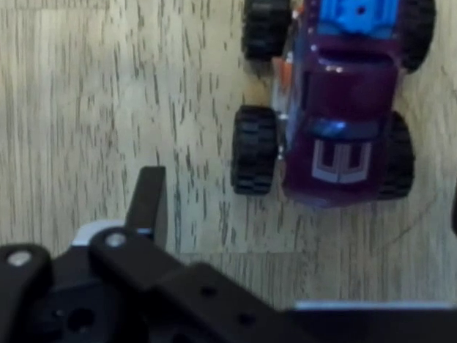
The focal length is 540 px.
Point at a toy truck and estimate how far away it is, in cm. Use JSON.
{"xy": [340, 45], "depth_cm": 12.4}
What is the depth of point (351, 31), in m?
0.122
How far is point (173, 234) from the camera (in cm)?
18.1
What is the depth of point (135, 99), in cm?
17.3
